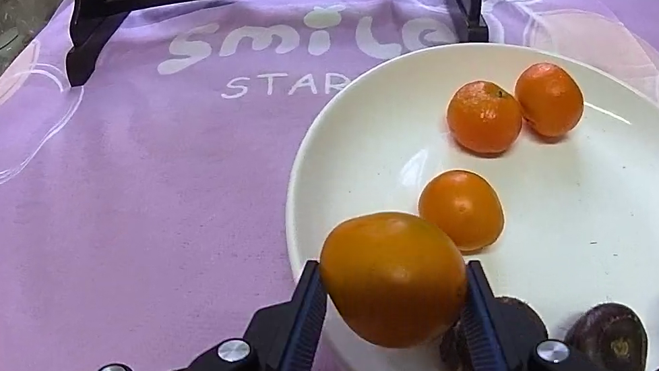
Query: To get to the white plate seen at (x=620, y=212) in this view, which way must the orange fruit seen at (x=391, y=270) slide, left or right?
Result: right
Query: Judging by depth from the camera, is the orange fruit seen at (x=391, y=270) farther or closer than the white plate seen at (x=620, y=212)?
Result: closer
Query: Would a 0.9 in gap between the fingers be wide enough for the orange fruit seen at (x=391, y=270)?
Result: nope
